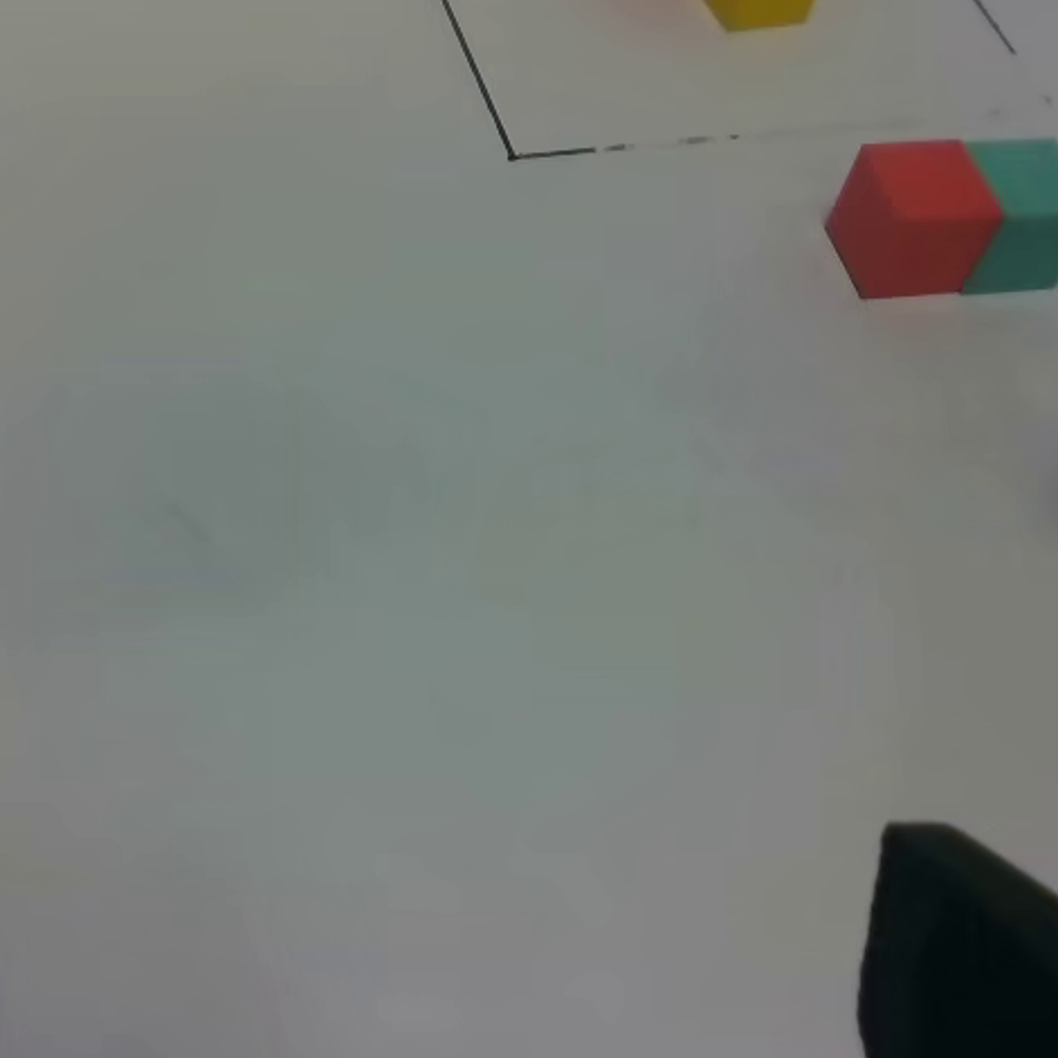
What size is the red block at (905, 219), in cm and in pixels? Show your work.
True span ≈ 5.9 cm
Edges: (827, 224), (1002, 213)
Span in the image = √((1002 − 827)² + (224 − 213)²) = 175 px
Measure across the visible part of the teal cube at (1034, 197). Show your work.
True span ≈ 5.1 cm
Edges: (1032, 288), (1036, 140)
Span in the image = √((1036 − 1032)² + (288 − 140)²) = 148 px
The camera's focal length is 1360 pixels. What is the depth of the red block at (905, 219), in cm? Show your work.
Depth = focal length × true span / span in the image = 1360 × 5.9 / 175 = 45.9 cm
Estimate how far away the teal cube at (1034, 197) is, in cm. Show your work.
Depth = focal length × true span / span in the image = 1360 × 5.1 / 148 = 46.9 cm
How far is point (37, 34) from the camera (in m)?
0.531
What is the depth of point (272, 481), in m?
0.417
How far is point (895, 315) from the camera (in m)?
0.475
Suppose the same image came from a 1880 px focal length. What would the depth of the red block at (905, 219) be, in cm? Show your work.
Depth = focal length × true span / span in the image = 1880 × 5.9 / 175 = 63.4 cm
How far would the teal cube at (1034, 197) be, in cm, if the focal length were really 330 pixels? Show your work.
Depth = focal length × true span / span in the image = 330 × 5.1 / 148 = 11.4 cm
